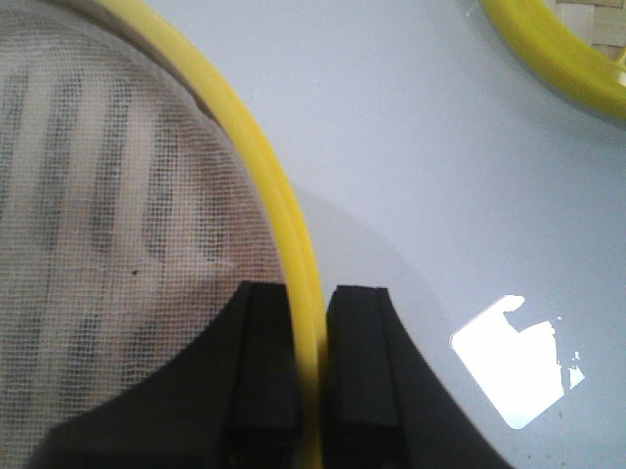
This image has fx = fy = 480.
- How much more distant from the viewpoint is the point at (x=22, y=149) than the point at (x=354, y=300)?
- Around 48 millimetres.
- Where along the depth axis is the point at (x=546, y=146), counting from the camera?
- Around 234 millimetres.
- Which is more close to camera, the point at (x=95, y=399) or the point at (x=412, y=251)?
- The point at (x=95, y=399).
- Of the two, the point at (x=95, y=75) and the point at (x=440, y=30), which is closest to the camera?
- The point at (x=95, y=75).
